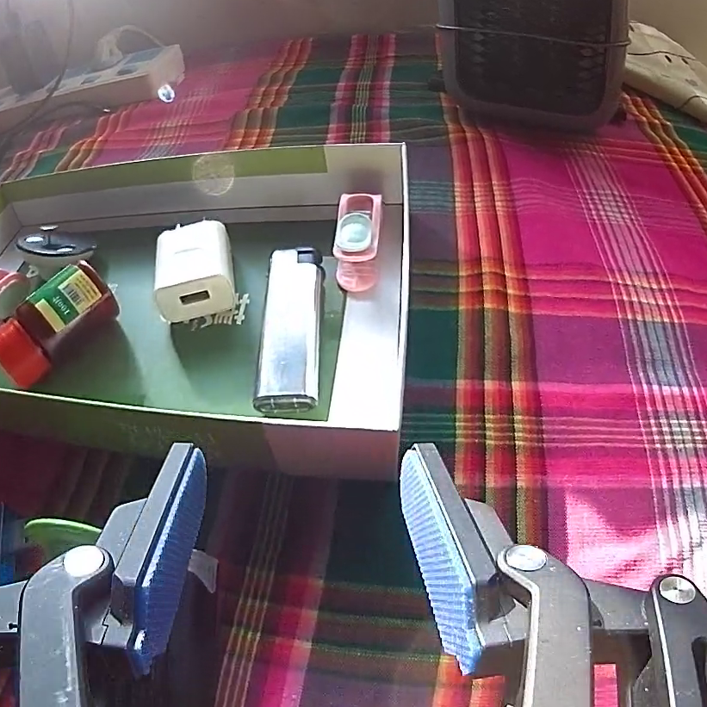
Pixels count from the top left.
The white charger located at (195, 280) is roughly 3.3cm across.
